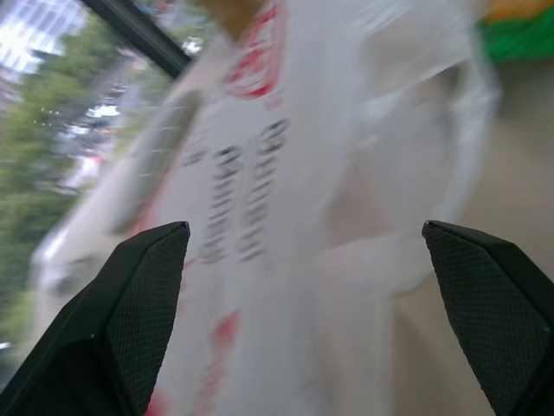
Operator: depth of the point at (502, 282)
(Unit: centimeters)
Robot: about 6.8 centimeters
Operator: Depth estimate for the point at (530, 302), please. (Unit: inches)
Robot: about 2.4 inches
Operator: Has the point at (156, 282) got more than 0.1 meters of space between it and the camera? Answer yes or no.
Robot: no
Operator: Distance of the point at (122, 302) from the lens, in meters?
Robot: about 0.061 meters
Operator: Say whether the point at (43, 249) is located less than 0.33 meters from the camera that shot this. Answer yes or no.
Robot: no
